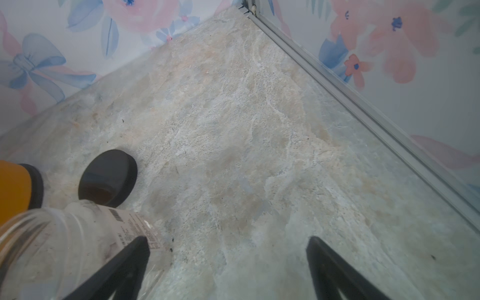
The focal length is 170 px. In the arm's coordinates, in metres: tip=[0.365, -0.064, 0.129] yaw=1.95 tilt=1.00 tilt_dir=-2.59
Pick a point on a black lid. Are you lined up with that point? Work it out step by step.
Black lid: at (108, 177)
Spot straight below the gripper: (254, 249)
Error right in the image ≈ -0.226 m
Error up in the image ≈ 0.092 m
Image right, in the arm's axes = (cos(yaw), sin(yaw)) = (cos(1.95), sin(1.95)) = (-0.370, 0.929)
Image up, in the arm's axes = (-sin(yaw), cos(yaw)) = (-0.929, -0.370)
Move = error right * image right + error up * image up = -0.226 * (-0.370, 0.929) + 0.092 * (-0.929, -0.370) = (-0.002, -0.244) m
Goal = tip + move = (0.365, -0.064) + (-0.002, -0.244) = (0.363, -0.308) m
Length of the move = sqrt((-0.002)^2 + (-0.244)^2) = 0.244 m
Lined up (within 0.02 m)? 0.244 >= 0.02, so no
